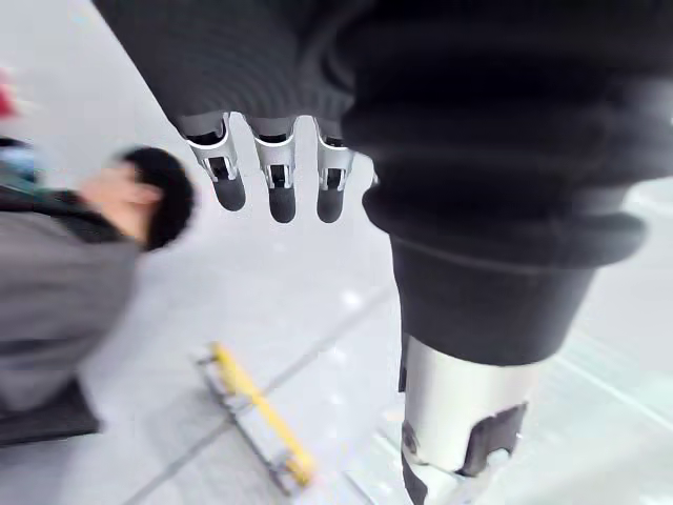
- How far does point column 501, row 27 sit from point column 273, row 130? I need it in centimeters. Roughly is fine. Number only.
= 11
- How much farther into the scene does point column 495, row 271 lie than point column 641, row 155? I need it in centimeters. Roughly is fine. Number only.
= 5
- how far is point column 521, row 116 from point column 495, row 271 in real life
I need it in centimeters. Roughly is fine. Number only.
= 6
